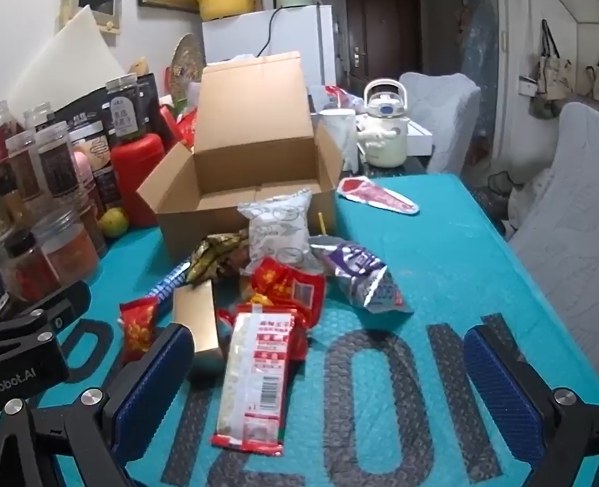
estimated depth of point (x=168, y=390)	9.0 centimetres.
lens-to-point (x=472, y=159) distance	201.0 centimetres.
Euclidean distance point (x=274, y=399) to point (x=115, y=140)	55.2 centimetres.
